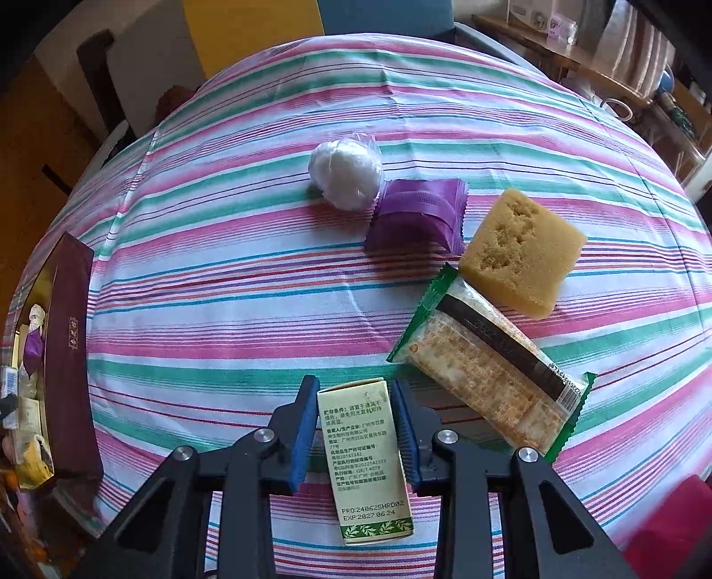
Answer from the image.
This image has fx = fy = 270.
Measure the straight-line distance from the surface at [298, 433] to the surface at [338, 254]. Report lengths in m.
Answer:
0.119 m
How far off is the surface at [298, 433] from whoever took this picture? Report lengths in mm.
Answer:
78 mm
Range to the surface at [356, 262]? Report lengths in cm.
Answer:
16.7 cm
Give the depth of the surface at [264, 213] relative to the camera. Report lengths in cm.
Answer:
19.2 cm
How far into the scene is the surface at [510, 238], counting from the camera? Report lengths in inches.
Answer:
5.0 in
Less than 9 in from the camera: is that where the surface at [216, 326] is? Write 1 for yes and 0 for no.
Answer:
1
